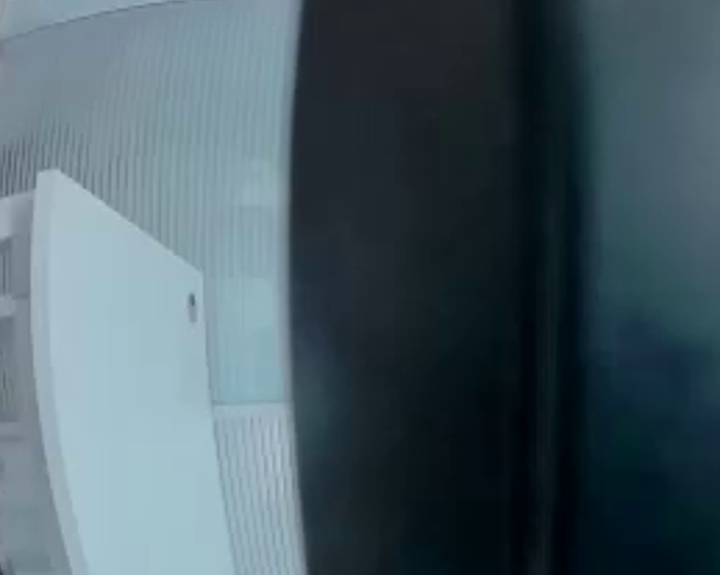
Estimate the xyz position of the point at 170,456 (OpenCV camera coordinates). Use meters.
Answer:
(-0.339, 0.270, 0.677)

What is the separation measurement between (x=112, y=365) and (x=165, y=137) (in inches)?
27.18

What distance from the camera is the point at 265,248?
102.7 cm

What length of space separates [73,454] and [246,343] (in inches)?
23.66

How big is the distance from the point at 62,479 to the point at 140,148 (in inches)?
33.75

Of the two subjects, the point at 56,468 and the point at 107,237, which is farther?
the point at 107,237

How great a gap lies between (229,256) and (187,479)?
0.51m

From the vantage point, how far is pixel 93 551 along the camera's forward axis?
378mm

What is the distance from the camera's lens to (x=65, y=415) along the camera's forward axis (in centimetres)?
40.5

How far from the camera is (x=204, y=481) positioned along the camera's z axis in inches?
32.48

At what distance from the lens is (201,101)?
1.05m

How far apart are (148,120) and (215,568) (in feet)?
3.44

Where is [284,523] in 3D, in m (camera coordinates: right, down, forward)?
(-0.211, 0.572, 0.941)

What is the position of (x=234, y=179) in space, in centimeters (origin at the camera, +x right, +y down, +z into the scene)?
(-28.8, -25.8, 103.8)

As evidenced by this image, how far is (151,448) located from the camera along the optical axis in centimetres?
60.7

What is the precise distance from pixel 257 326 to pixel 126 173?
19.17 inches

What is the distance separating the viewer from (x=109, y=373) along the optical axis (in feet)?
1.71

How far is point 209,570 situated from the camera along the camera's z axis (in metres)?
0.73

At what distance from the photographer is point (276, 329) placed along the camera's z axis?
1.01 meters
